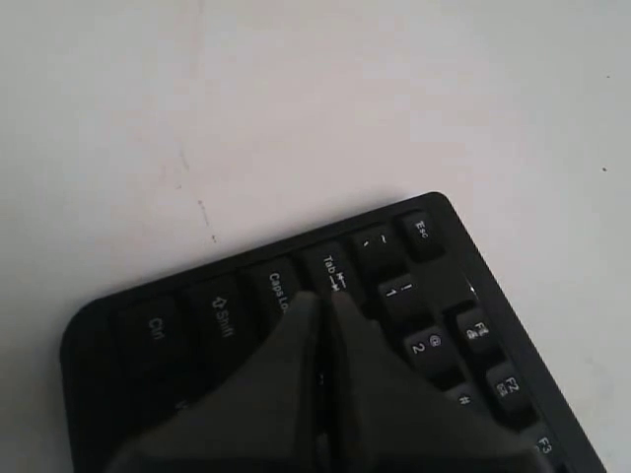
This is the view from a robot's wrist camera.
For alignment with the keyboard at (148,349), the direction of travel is left.
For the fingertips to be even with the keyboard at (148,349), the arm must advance 1.6 centimetres.
